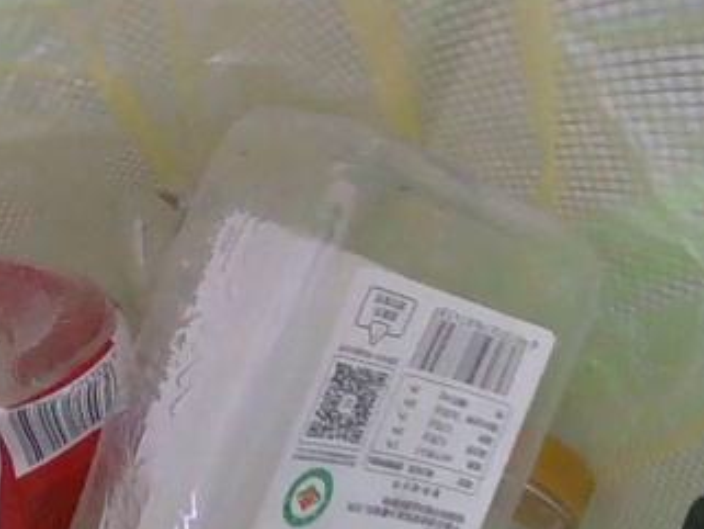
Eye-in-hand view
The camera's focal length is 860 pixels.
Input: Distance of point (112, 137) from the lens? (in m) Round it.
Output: 0.21 m or so.
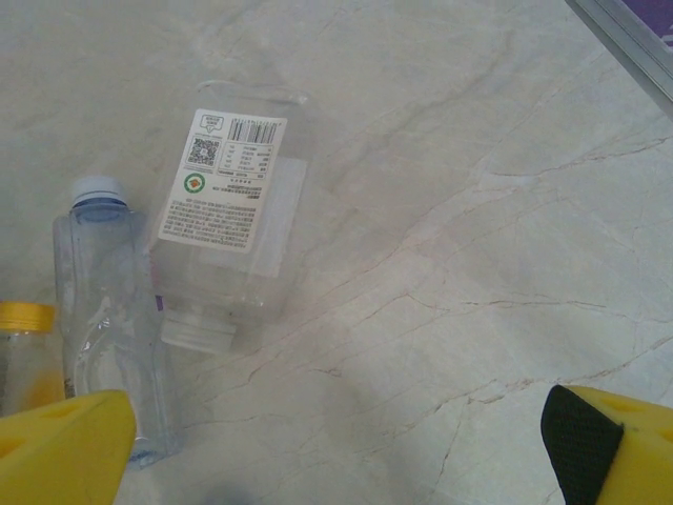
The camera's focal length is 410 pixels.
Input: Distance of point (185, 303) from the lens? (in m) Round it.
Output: 0.24 m or so.
